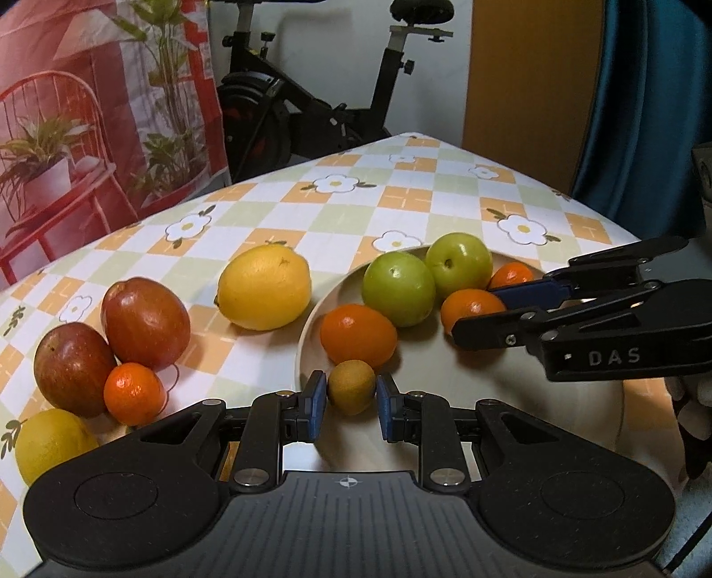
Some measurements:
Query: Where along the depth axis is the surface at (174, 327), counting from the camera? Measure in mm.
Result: About 189 millimeters
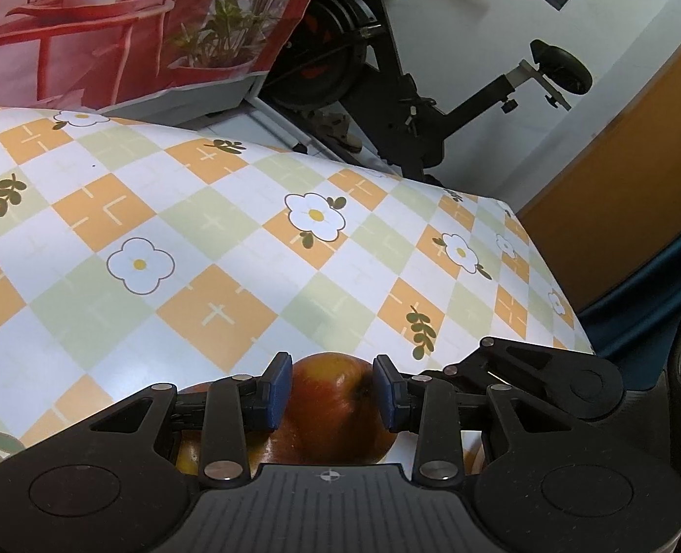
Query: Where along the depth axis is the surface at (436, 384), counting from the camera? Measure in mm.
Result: About 100 millimeters
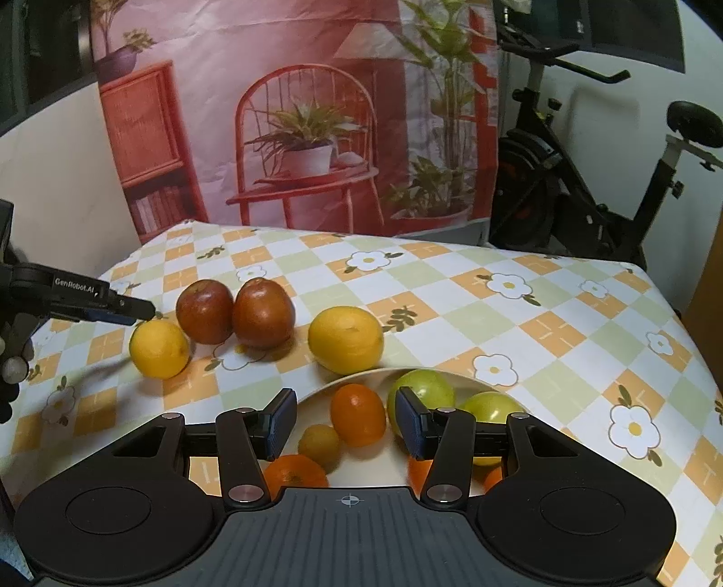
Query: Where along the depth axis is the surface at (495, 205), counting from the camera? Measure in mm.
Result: About 1254 millimeters
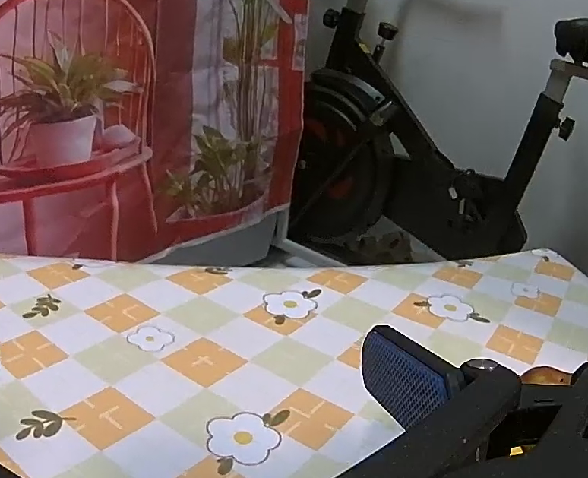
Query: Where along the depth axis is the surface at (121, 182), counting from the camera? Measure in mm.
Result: About 1091 millimeters
